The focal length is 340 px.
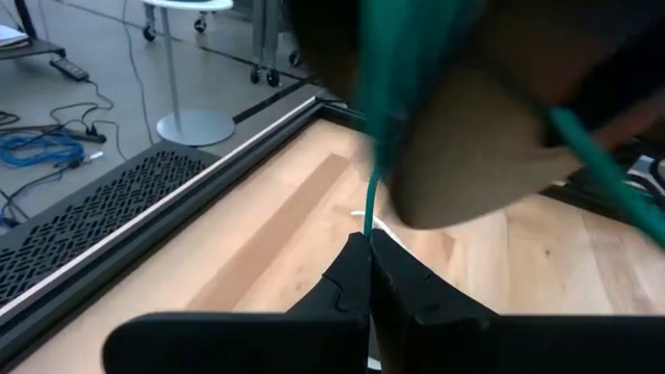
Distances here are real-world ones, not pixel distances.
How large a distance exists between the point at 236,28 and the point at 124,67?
4.692 feet

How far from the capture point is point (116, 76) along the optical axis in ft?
7.16

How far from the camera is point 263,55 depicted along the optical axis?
2.49 meters

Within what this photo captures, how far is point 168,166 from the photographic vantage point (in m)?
0.63

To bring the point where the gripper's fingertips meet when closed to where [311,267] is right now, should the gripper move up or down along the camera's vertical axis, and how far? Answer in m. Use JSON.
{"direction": "down", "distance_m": 0.044}

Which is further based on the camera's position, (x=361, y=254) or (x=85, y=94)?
(x=85, y=94)

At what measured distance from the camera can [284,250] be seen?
283 mm

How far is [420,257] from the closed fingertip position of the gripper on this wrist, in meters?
0.21

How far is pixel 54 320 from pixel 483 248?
33.7 cm

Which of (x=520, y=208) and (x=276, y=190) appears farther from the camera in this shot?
(x=520, y=208)

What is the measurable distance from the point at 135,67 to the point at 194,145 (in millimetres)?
1162

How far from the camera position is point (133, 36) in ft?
9.22

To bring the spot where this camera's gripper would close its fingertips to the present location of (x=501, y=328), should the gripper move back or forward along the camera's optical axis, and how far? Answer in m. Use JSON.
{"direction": "back", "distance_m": 0.075}

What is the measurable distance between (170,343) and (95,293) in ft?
0.79

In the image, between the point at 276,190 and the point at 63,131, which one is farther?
the point at 63,131

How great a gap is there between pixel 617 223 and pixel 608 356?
47.4 centimetres

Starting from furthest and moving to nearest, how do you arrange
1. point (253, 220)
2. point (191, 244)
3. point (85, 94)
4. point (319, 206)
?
point (85, 94) → point (319, 206) → point (253, 220) → point (191, 244)

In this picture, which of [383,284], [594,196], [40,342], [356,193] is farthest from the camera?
[594,196]

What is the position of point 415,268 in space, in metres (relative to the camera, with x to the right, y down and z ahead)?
(0.018, 0.018, 0.077)

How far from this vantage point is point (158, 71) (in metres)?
2.35

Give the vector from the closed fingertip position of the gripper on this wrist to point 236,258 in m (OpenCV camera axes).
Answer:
(-0.089, 0.035, 0.160)

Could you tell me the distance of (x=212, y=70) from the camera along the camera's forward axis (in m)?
2.52

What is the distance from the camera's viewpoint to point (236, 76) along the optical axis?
2504 mm

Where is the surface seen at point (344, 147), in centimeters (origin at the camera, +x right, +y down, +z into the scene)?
(1.2, -5.6, 43.7)

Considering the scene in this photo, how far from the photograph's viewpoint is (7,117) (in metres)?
1.63

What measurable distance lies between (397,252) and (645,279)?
381 mm

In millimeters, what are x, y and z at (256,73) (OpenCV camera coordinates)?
(-588, -870, 2496)
